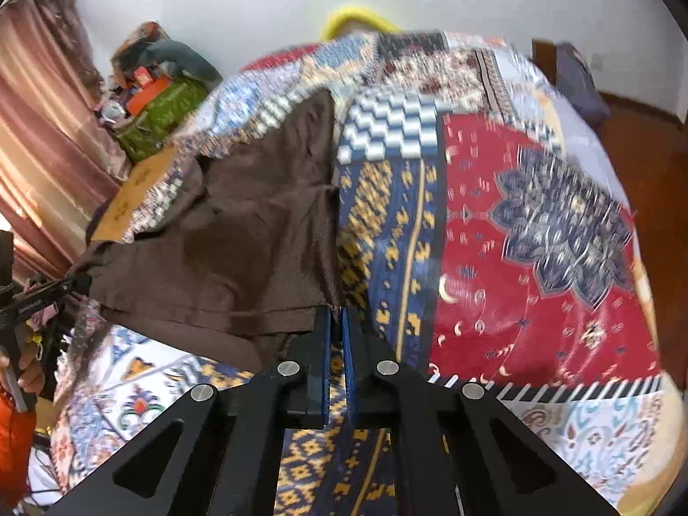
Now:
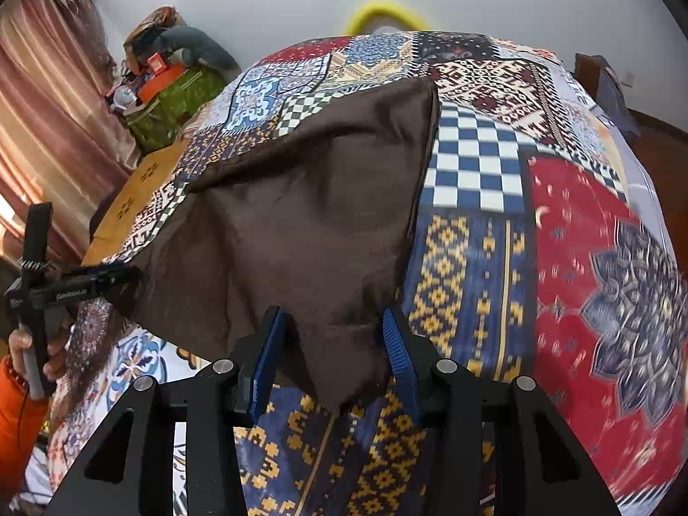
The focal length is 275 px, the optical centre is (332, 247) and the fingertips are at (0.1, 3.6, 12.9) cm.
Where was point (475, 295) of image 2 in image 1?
[396, 210]
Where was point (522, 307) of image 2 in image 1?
[434, 214]
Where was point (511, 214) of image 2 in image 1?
[426, 156]
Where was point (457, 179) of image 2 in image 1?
[385, 139]
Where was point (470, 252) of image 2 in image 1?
[392, 184]
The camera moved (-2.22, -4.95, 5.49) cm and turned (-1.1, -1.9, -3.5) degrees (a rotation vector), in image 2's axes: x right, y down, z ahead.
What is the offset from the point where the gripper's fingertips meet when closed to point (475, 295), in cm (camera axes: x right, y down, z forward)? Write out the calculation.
Match in image 1: (396, 210)
Lens distortion: too large to triangulate
Estimated depth ≈ 12.5 cm
Right of the camera ≈ 7.3 cm
Down from the camera ≈ 2.4 cm
From the fingertips = (right, down, depth) − fingertips = (7.3, 2.4, 12.5) − (0.1, 3.6, 12.9) = (7.2, -1.2, -0.4) cm
Would the fingertips close on that exact spot? no
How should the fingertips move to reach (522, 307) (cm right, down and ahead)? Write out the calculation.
Match in image 1: (434, 214)
Lens distortion: too large to triangulate
Estimated depth ≈ 11.0 cm
Right of the camera ≈ 9.5 cm
Down from the camera ≈ 3.0 cm
From the fingertips = (right, down, depth) − fingertips = (9.5, 3.0, 11.0) − (0.1, 3.6, 12.9) = (9.4, -0.6, -1.9) cm
Would the fingertips close on that exact spot? no
